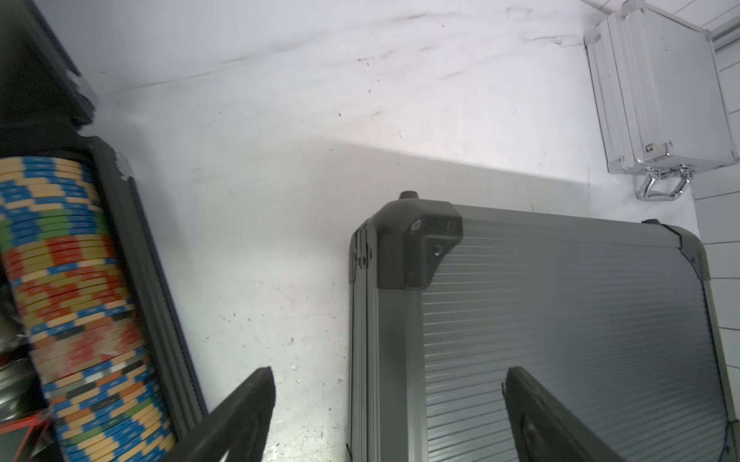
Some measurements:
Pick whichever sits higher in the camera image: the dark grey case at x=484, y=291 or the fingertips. the dark grey case at x=484, y=291
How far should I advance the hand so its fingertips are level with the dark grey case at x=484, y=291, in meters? 0.070m
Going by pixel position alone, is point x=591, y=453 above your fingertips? no
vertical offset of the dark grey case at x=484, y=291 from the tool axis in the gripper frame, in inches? 0.8in down
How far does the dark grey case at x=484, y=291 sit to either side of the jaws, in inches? 2.7in right
